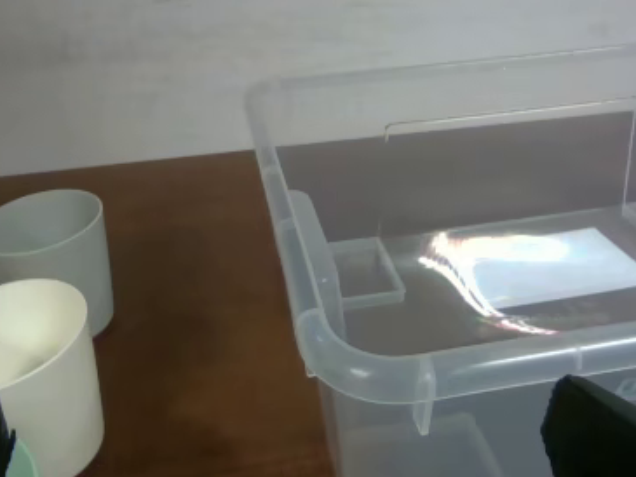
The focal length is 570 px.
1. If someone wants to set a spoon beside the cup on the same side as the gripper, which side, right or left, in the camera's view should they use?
right
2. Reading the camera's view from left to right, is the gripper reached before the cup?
no
